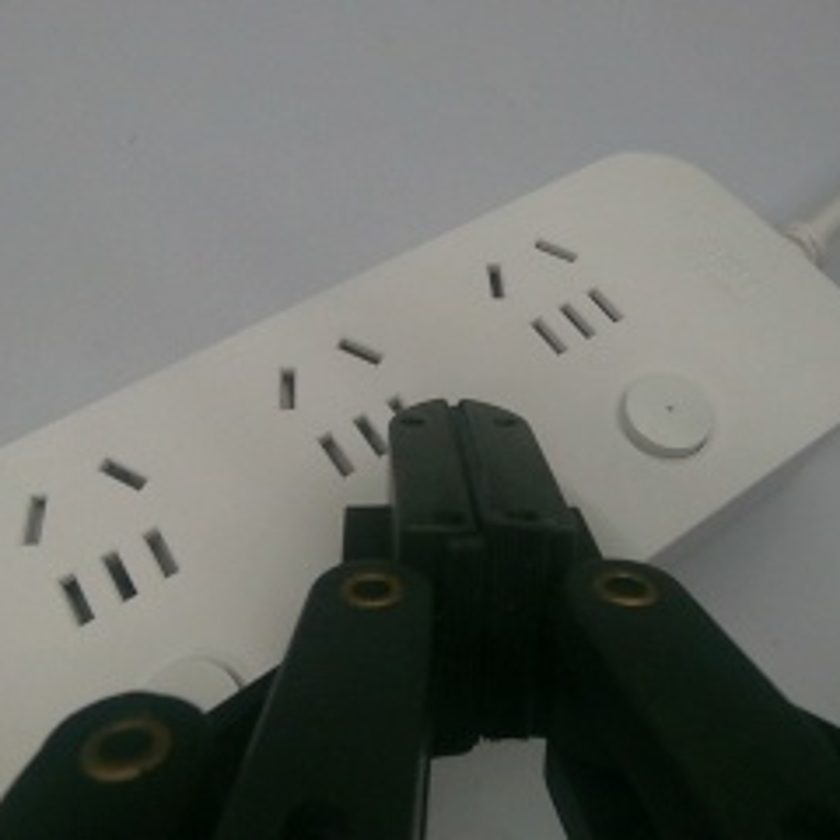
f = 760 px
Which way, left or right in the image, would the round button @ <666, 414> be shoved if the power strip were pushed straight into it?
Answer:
right
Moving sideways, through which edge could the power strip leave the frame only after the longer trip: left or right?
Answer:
right
